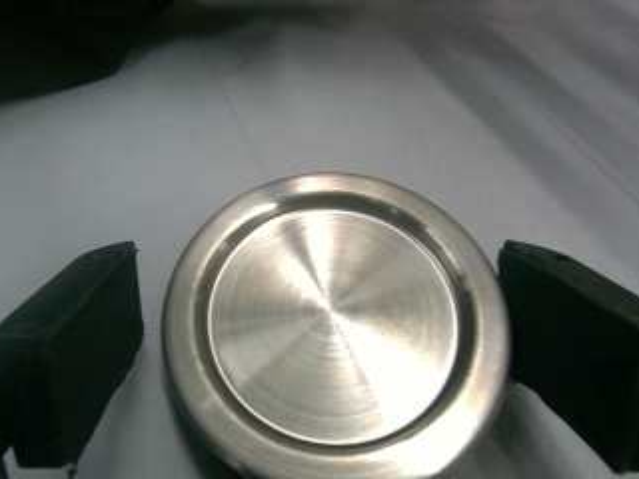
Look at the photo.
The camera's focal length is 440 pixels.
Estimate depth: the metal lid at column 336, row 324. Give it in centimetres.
9.1 centimetres

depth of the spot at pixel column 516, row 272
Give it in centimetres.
8.7 centimetres

